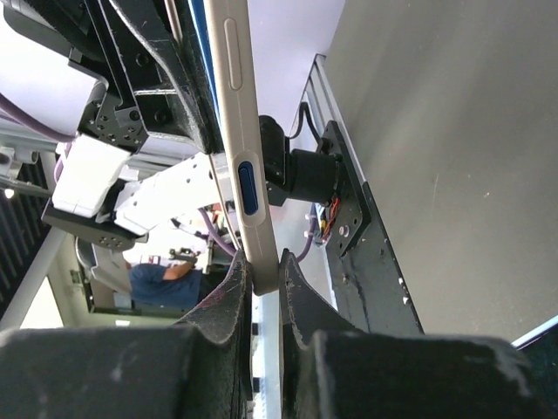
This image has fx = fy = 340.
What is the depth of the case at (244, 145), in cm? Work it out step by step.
Physical span ≈ 1.1 cm
Edges: (225, 148), (261, 144)
Span in the image = √((261 − 225)² + (148 − 144)²) = 36 px
Depth = focal length × physical span ÷ span in the image = 340 × 1.1 ÷ 36 = 10.4 cm
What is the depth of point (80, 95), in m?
0.635
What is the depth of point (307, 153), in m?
0.414
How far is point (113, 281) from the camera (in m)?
0.753
